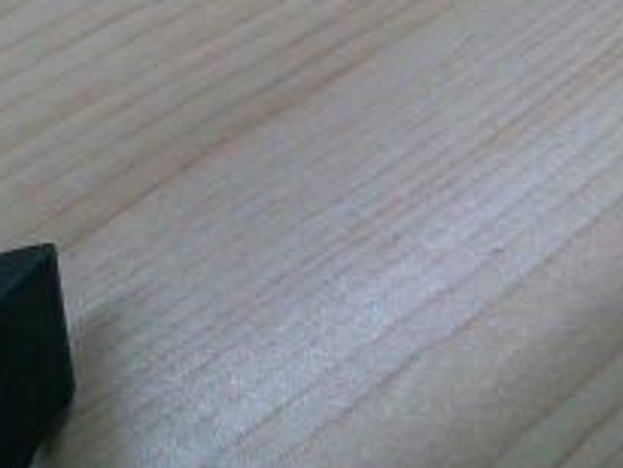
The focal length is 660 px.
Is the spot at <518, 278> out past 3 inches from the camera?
yes
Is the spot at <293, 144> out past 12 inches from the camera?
no
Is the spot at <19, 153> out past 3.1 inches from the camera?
yes
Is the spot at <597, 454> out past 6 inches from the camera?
no
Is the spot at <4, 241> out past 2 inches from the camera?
yes
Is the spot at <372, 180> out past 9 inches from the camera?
no
